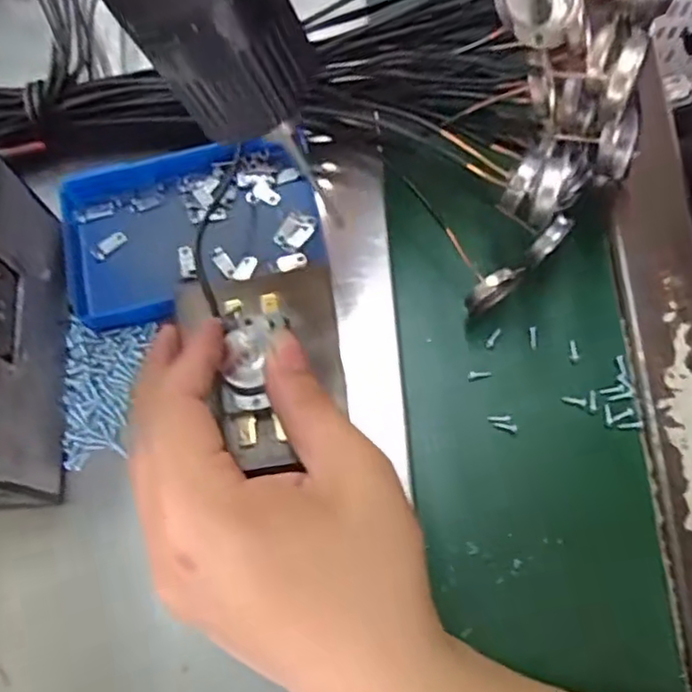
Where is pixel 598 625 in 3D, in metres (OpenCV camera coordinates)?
(0.103, 0.115, 0.250)

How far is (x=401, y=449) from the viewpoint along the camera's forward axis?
0.920 ft

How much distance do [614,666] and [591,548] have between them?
0.154ft

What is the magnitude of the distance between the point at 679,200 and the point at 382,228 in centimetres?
13.4

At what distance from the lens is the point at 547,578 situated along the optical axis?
0.846 ft

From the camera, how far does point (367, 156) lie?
303 mm

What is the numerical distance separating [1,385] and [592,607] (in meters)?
0.246

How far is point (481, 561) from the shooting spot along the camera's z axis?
26.0cm

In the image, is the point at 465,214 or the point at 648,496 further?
the point at 465,214

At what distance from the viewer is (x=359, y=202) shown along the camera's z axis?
308mm

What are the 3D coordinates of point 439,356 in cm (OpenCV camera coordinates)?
(4.3, 0.6, 29.5)

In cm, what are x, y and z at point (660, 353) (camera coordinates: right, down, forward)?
(13.8, 0.4, 28.6)

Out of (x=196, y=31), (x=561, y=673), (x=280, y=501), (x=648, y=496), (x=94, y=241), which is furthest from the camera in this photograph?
(x=94, y=241)

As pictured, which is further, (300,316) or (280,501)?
(300,316)

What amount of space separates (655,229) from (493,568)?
171mm

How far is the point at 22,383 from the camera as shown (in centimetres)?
23.8

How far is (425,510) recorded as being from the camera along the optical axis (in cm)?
27.0

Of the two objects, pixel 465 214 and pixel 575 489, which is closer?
pixel 575 489

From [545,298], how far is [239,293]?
0.140m

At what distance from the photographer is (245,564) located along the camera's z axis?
7.17 inches

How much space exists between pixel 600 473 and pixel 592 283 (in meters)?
0.088

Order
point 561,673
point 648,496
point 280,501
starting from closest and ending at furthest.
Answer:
point 280,501 < point 561,673 < point 648,496

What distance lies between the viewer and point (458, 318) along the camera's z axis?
29.9 cm
